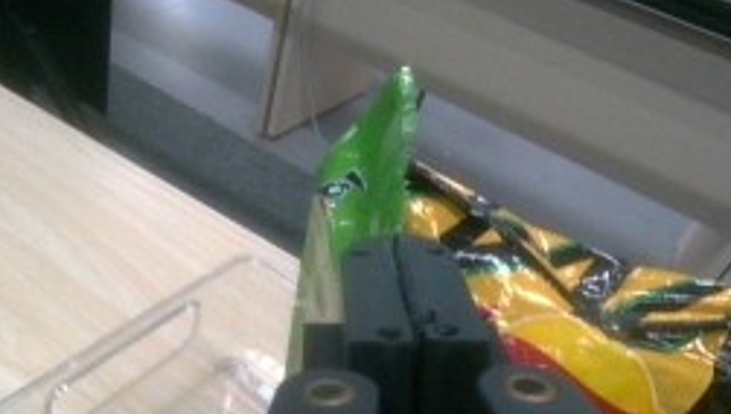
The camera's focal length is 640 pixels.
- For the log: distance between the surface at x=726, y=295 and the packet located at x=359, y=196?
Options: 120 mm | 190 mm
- 120 mm
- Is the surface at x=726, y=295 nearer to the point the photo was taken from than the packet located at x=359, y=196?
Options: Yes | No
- No
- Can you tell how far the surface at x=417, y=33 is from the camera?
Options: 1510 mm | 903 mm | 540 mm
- 1510 mm
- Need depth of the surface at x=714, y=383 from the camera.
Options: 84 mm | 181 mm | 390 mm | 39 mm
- 181 mm
